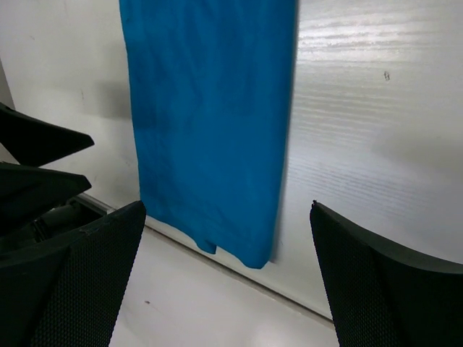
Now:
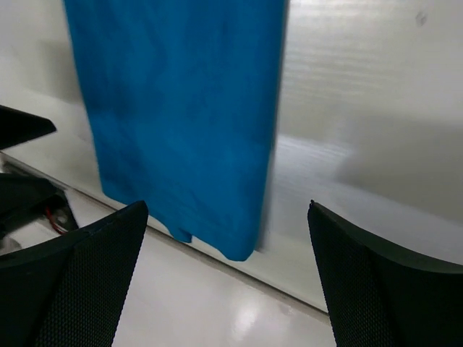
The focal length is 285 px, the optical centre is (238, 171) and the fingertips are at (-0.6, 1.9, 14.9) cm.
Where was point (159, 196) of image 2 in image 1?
[189, 212]
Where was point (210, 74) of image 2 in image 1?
[235, 112]
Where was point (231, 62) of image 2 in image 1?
[252, 104]
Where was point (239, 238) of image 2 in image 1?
[256, 247]
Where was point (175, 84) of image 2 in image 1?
[208, 119]
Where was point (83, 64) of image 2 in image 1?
[135, 102]
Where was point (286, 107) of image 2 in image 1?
[295, 138]
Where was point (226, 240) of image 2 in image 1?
[245, 249]
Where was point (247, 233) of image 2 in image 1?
[263, 243]
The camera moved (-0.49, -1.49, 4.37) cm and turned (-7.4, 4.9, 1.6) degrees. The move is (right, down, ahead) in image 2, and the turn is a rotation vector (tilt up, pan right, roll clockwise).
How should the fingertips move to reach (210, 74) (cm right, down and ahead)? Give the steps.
In image 1: (235, 112)
Lens distortion: small
With the camera's turn undone = (235, 112) rotated by (7.4, -4.9, -1.6) degrees = (208, 72)
Disparity in x = 208 - 210 = -2 px, too small to triangulate
Depth ≈ 17.7 cm
Right of the camera = (x - centre x) * depth / focal length = (210 - 238) * 17.7 / 285 = -1.7 cm
Down from the camera = (y - centre y) * depth / focal length = (74 - 171) * 17.7 / 285 = -6.0 cm
Offset = (right, down, depth) - fingertips = (-1.7, -6.0, 17.7) - (-0.6, 1.9, 14.9) = (-1.1, -7.9, 2.8) cm
Is that point where the fingertips would close? no
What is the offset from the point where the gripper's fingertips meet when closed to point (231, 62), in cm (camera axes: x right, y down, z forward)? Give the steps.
In image 1: (252, 104)
Lens distortion: small
With the camera's turn undone = (252, 104) rotated by (7.4, -4.9, -1.6) degrees = (225, 64)
Disparity in x = 225 - 231 = -6 px, too small to triangulate
Depth ≈ 16.5 cm
Right of the camera = (x - centre x) * depth / focal length = (231 - 238) * 16.5 / 285 = -0.4 cm
Down from the camera = (y - centre y) * depth / focal length = (62 - 171) * 16.5 / 285 = -6.3 cm
Offset = (right, down, depth) - fingertips = (-0.4, -6.3, 16.5) - (-0.6, 1.9, 14.9) = (0.2, -8.2, 1.6) cm
Is that point where the fingertips would close? no
